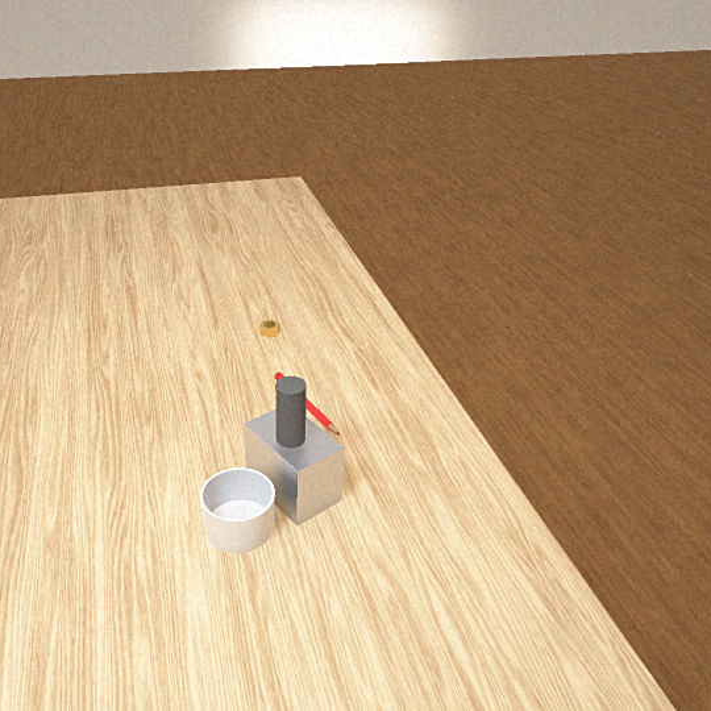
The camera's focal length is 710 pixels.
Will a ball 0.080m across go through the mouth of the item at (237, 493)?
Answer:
no
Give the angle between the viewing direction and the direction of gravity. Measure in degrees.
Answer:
57°
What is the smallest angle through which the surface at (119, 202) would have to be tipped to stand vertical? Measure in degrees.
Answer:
90°
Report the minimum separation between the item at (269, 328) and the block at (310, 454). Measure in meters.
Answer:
0.182m
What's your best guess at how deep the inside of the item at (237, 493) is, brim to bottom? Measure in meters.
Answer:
0.031m
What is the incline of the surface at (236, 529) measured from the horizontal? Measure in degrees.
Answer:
89°
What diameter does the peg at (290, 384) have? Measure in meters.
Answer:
0.022m
